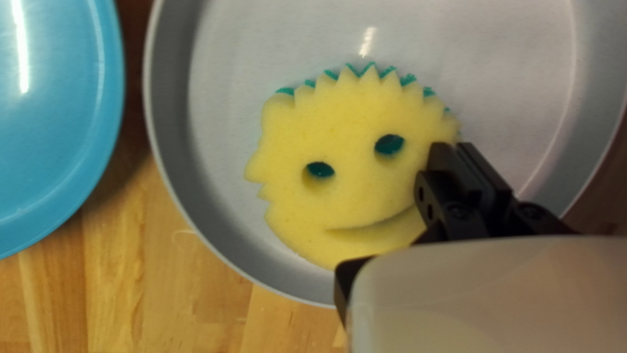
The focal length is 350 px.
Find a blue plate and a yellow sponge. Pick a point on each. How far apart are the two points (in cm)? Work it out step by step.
Blue plate: pixel (53, 130), depth: about 17.5 cm
Yellow sponge: pixel (353, 195), depth: about 16.2 cm
Gap in the image plane: about 15.4 cm
Depth gap = 17.5 - 16.2 = 1.3 cm
Total distance = sqrt(gap in the image plane^2 + depth gap^2) = sqrt(15.4^2 + 1.3^2) = 15.5 cm
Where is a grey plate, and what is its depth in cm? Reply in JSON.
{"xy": [218, 98], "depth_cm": 18.0}
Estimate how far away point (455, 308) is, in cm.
6.5
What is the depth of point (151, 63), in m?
0.149
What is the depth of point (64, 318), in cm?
23.0
